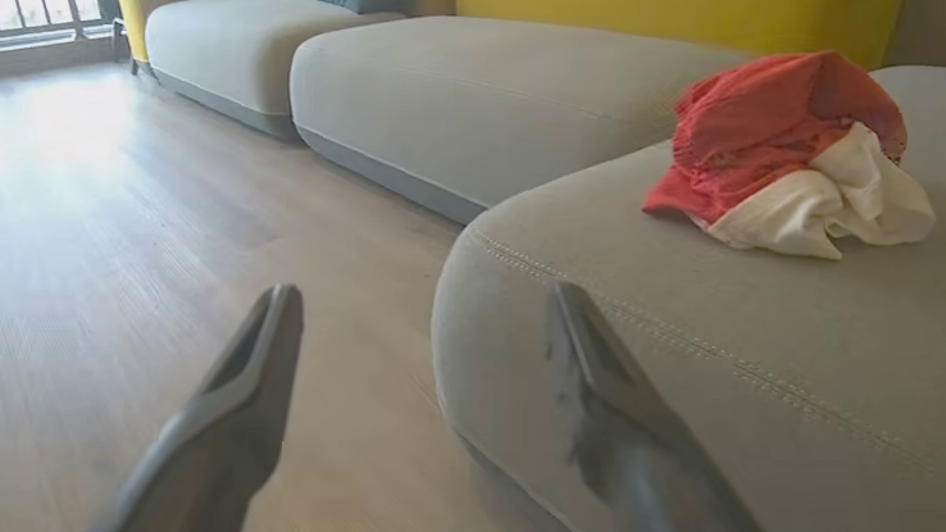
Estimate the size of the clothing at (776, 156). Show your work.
Real span ≈ 15.7 cm
Edges: (755, 60), (798, 254)
Span in the image = √((798 - 755)² + (254 - 60)²) = 199 px
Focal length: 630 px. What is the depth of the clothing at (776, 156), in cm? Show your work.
Depth = focal length × real span / span in the image = 630 × 15.7 / 199 = 49.7 cm
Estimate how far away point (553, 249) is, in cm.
54.5
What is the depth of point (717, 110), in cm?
50.2
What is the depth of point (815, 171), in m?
0.479
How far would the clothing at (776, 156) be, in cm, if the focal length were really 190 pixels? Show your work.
Depth = focal length × real span / span in the image = 190 × 15.7 / 199 = 15.0 cm
